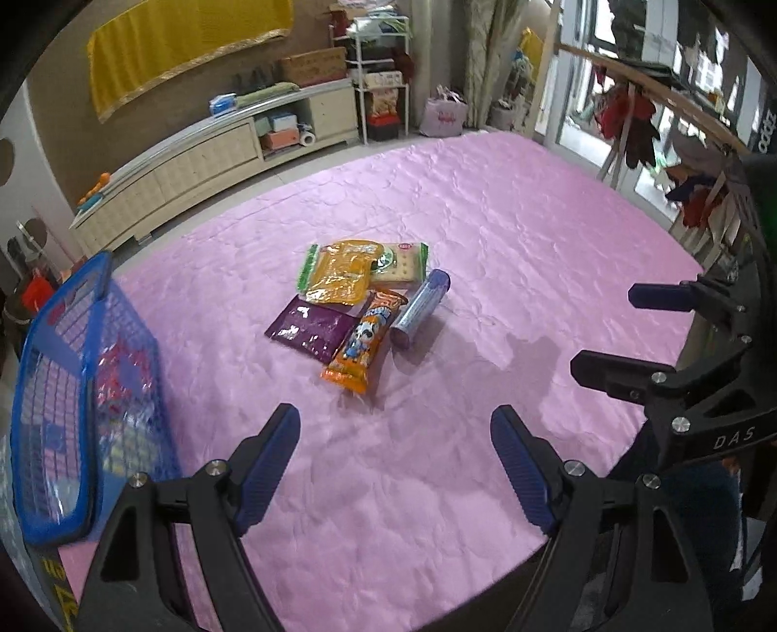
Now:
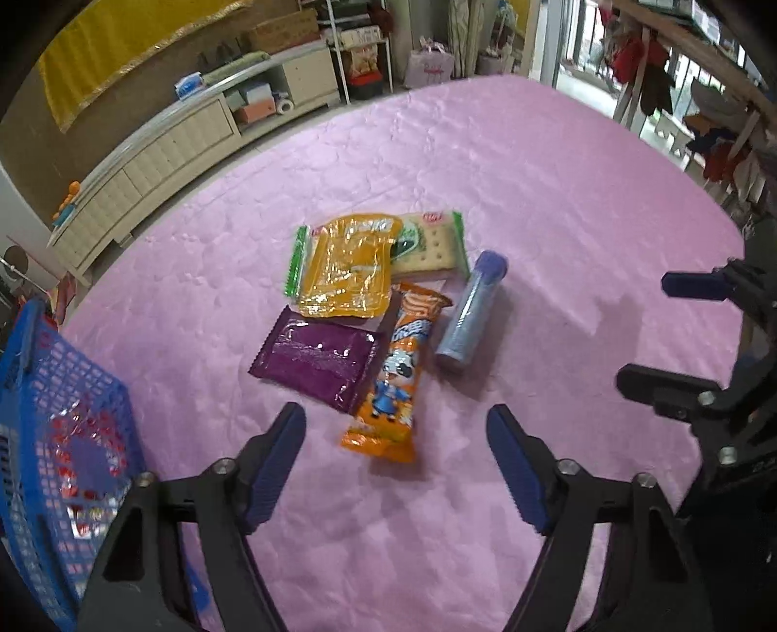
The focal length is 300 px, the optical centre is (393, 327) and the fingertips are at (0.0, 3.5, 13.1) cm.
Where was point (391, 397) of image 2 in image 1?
[356, 348]
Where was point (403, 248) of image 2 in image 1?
[381, 265]
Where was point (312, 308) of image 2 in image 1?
[314, 297]
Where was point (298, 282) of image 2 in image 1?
[307, 281]
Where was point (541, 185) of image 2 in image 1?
[498, 228]
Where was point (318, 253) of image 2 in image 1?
[323, 263]
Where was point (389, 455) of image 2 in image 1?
[350, 386]
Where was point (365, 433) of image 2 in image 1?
[337, 370]
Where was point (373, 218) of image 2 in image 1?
[363, 243]
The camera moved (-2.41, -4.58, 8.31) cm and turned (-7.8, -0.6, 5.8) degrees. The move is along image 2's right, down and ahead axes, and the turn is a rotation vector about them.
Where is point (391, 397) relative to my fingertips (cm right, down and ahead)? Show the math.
Same point in image 1: (356, 348)
Lens distortion: small
With the camera's turn undone = (356, 348) rotated by (7.8, 0.6, -5.8) degrees = (359, 311)
Shift in y = 311 - 397 = -86 px
Pixels from centre = 311 - 327 = -16 px
Depth = (focal length * move down - pixels from centre * move ahead) / shift = (300 * (-4.58) - (-16) * 8.31) / (-86) = (-1374 - (-132.96)) / (-86) = -1241.04 / (-86) = 14.4 cm
Right of the camera = (x - centre x) * depth / focal length = (391 - 393) * 14.4 / 300 = -0.1 cm
Down from the camera = (y - centre y) * depth / focal length = (397 - 327) * 14.4 / 300 = 3.4 cm
Offset = (right, down, depth) - fingertips = (-0.1, 3.4, 14.4) - (0.0, 3.5, 13.1) = (-0.1, -0.1, 1.3) cm
If I closed now, would that point be between the fingertips? maybe
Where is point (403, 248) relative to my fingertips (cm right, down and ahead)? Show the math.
Same point in image 1: (381, 265)
Lens distortion: small
With the camera's turn undone = (381, 265) rotated by (7.8, 0.6, -5.8) degrees = (375, 222)
Shift in x = 375 - 403 = -28 px
Pixels from centre = 375 - 393 = -18 px
Depth = (focal length * move right - pixels from centre * move ahead) / shift = (300 * (-2.41) - (-18) * 8.31) / (-28) = (-723 - (-149.58)) / (-28) = -573.42 / (-28) = 20.5 cm
Right of the camera = (x - centre x) * depth / focal length = (403 - 393) * 20.5 / 300 = 0.7 cm
Down from the camera = (y - centre y) * depth / focal length = (248 - 327) * 20.5 / 300 = -5.4 cm
Offset = (right, down, depth) - fingertips = (0.7, -5.4, 20.5) - (0.0, 3.5, 13.1) = (0.7, -8.9, 7.4) cm
If I closed now, would that point be between the fingertips? no
